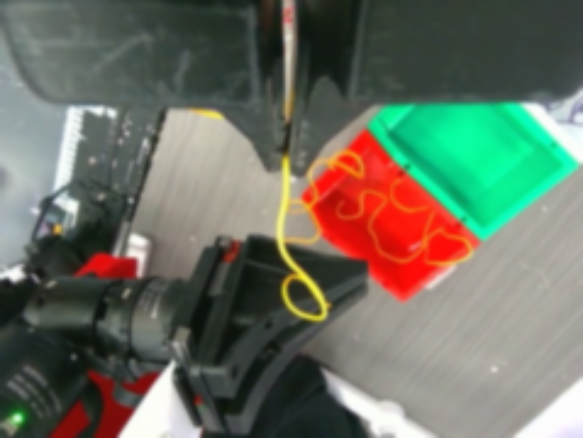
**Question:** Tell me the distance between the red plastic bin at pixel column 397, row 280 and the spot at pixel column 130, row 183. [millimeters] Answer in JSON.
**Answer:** {"result_mm": 403}

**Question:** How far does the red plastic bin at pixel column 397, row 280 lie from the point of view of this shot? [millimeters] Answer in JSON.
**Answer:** {"result_mm": 506}

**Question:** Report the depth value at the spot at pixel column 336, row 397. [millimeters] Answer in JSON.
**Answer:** {"result_mm": 650}

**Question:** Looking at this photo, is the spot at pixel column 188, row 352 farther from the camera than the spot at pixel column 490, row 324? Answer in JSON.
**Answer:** {"result": false}

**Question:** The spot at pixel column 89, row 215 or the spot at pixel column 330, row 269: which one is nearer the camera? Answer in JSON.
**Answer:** {"result": "spot at pixel column 330, row 269"}

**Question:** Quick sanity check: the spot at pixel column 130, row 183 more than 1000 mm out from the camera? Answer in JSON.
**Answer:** {"result": false}

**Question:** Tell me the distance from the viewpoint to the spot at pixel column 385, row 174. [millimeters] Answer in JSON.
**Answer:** {"result_mm": 509}

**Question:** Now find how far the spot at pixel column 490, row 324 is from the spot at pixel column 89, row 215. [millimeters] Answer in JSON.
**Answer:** {"result_mm": 621}

